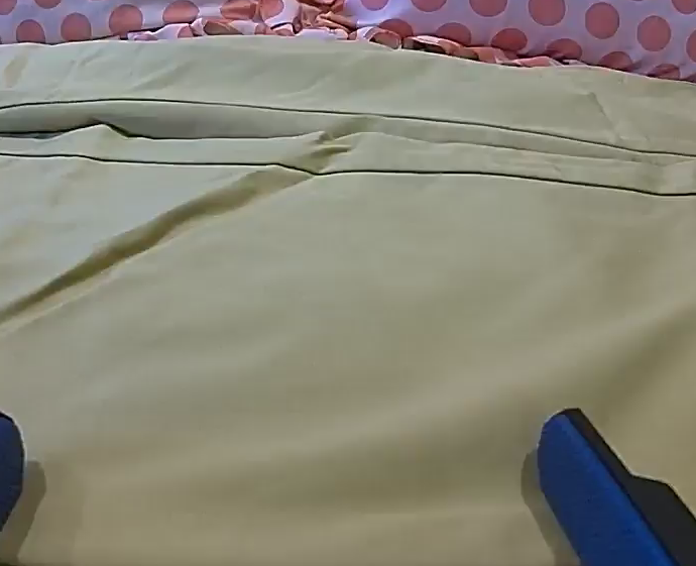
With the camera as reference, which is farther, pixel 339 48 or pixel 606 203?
pixel 339 48

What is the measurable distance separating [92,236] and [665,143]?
27.2 centimetres

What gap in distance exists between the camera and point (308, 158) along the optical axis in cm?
23.6

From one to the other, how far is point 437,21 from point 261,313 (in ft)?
1.162

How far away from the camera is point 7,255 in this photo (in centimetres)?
16.8

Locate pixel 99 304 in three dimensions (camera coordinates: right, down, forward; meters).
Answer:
(-0.065, 0.006, 0.155)

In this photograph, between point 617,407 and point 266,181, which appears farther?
point 266,181

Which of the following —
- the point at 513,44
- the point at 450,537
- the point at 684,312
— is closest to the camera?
the point at 450,537

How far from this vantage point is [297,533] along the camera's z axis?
0.104m

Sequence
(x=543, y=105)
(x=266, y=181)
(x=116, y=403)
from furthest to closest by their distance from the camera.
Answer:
1. (x=543, y=105)
2. (x=266, y=181)
3. (x=116, y=403)

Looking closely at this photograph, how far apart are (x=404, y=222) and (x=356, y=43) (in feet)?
0.590

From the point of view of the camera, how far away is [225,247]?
0.183 metres

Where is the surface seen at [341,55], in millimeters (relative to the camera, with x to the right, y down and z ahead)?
(-2, -122, 320)

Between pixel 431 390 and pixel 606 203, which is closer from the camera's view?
pixel 431 390

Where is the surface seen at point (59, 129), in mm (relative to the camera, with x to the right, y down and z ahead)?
(-135, -72, 263)

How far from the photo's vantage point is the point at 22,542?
3.63 inches

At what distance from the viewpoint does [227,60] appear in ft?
1.012

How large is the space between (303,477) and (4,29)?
1.618 ft

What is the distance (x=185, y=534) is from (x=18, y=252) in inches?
4.45

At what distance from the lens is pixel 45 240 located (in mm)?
177

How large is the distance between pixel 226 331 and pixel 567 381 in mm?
83

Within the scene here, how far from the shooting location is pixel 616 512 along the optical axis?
0.083m

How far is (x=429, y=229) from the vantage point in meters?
0.198
